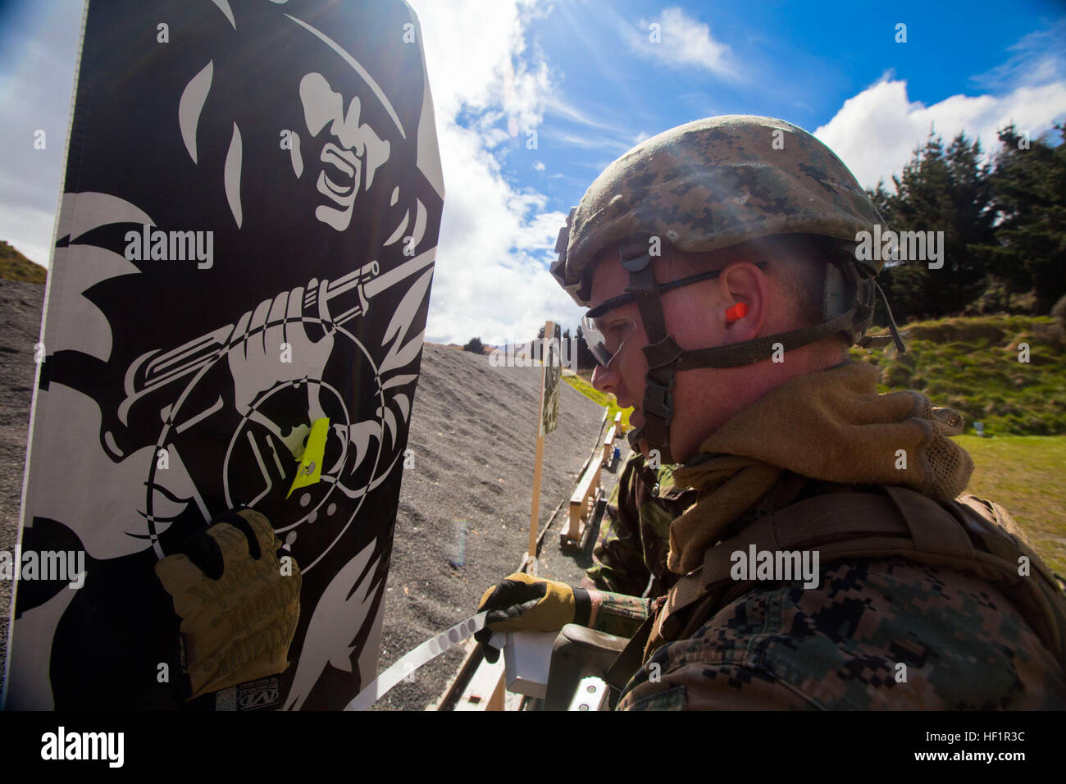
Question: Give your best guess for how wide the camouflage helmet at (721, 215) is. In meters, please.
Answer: Roughly 0.271 meters.

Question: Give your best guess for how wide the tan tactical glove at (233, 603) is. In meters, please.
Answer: Roughly 0.095 meters.

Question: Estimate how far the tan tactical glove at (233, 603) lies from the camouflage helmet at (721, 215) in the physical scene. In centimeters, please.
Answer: Best guess: 47.4 centimeters.

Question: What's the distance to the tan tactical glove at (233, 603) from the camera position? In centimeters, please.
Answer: 39.9 centimeters.

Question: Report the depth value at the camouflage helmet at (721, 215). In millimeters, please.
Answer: Around 429 millimeters.

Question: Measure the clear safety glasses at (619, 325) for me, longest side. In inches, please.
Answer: close to 6.9 inches

